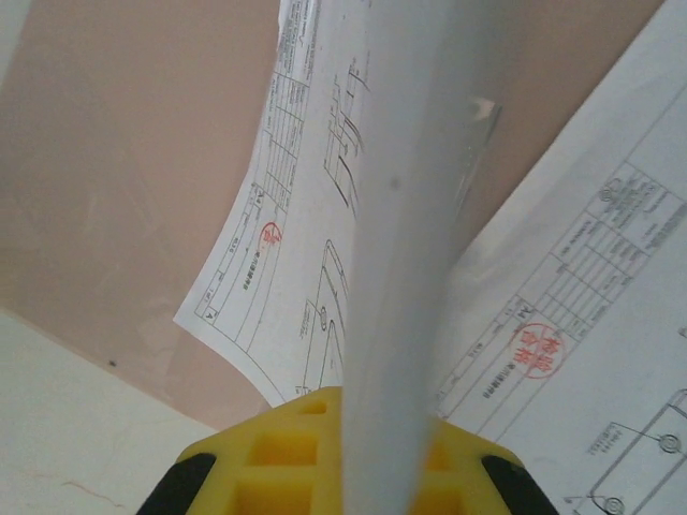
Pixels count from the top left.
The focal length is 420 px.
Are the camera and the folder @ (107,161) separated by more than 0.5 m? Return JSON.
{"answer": false}

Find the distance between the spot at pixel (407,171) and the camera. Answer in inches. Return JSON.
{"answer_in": 7.6}

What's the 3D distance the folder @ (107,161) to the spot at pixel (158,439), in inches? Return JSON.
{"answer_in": 6.3}

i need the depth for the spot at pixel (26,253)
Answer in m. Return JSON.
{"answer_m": 0.254}

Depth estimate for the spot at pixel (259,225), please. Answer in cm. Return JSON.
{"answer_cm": 22.1}

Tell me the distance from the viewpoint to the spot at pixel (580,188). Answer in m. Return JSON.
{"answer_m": 0.188}

